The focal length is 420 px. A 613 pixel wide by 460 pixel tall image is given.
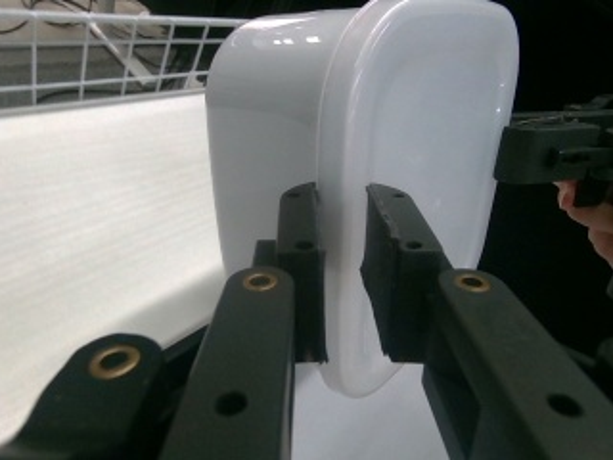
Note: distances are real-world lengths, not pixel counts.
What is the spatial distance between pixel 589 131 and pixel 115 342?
0.622 feet

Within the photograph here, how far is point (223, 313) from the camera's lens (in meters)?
0.066

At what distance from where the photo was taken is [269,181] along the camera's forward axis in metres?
0.148

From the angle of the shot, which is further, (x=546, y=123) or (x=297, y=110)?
(x=546, y=123)

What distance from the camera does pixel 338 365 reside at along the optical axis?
13.3 cm

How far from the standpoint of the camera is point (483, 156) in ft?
0.613

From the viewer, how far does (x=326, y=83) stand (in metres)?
0.109

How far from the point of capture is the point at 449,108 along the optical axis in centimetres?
16.3

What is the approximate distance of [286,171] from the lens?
0.137 m

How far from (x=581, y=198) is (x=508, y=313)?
188 mm

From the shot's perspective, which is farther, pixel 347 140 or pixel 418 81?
pixel 418 81

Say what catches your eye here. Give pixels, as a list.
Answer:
- tub (407, 123)

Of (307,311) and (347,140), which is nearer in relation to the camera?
(307,311)

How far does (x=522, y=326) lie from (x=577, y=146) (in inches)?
5.76

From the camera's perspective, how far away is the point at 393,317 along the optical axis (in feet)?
0.268

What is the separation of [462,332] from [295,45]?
104 millimetres

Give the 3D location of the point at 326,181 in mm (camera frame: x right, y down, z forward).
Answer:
(6, -13, 114)

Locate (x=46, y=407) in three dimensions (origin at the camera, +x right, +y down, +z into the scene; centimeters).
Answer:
(-3.1, 2.1, 5.0)
